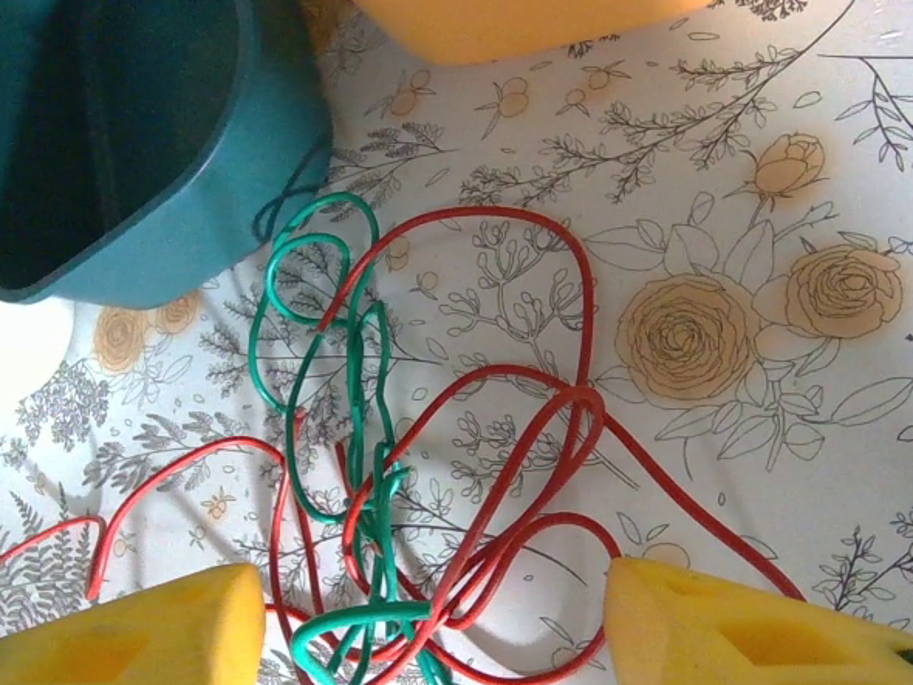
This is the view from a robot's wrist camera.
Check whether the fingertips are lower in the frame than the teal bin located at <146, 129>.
yes
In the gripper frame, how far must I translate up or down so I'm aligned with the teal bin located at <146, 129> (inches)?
up 2.0 inches
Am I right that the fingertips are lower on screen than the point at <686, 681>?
no
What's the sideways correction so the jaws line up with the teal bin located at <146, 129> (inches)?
left 5.6 inches
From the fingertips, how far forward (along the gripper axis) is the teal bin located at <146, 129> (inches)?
around 10.3 inches
